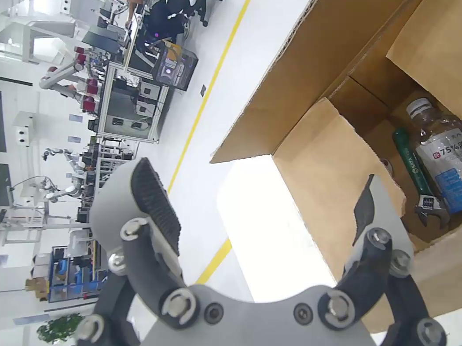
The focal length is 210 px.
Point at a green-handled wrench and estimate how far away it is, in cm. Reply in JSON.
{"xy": [429, 204], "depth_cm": 29.3}
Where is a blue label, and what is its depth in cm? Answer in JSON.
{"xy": [459, 196], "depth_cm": 22.4}
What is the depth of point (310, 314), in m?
0.06
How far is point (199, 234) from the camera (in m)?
2.13
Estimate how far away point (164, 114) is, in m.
3.42
